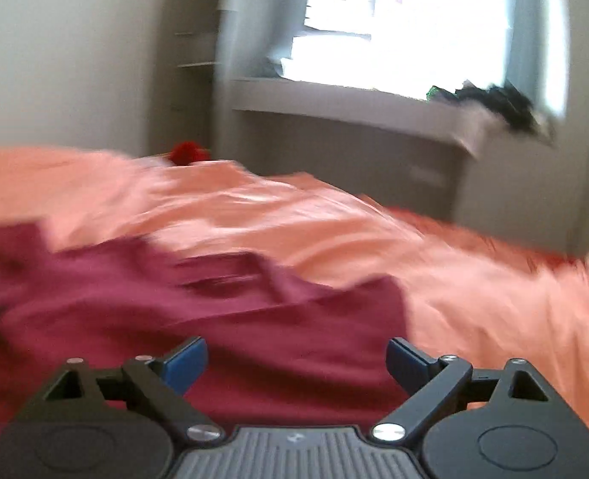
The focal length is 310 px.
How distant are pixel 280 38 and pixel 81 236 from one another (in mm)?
1946

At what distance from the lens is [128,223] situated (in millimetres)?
460

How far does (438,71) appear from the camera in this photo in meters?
1.896

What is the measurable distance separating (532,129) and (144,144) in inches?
88.68

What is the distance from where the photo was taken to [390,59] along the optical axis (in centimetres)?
199.7

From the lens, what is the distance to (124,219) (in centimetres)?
47.2

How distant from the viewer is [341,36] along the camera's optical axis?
6.500 feet

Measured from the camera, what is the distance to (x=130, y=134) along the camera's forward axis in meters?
1.712

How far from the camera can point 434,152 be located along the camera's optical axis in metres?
1.897

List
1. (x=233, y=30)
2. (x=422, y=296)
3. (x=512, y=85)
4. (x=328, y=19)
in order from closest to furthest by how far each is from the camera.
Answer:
(x=422, y=296)
(x=512, y=85)
(x=233, y=30)
(x=328, y=19)

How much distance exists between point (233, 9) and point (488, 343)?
6.308 ft

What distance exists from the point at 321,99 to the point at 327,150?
61.1cm

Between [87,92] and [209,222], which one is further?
[87,92]

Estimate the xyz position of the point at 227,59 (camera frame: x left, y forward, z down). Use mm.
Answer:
(374, 1551, -1024)

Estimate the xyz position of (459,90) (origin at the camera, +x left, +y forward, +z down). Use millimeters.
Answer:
(-844, 1339, -792)

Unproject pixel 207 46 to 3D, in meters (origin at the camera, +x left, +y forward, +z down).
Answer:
(0.592, 1.807, -1.332)

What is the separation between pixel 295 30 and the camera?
5.819 ft

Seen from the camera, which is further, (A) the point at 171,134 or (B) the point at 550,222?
(A) the point at 171,134

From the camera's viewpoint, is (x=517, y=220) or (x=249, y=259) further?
(x=517, y=220)

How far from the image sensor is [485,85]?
1275 mm

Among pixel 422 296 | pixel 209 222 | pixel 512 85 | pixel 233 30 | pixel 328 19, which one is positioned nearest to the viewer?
pixel 422 296

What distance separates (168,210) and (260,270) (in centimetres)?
22.7

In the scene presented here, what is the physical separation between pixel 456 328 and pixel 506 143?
1.451 meters
